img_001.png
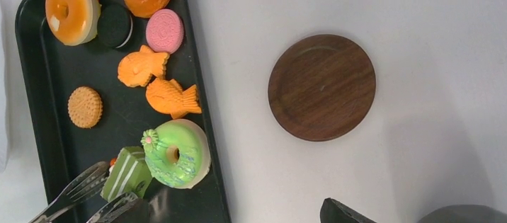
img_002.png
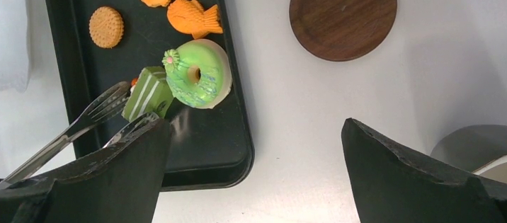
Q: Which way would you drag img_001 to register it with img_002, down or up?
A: up
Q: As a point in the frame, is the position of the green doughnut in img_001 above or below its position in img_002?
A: below
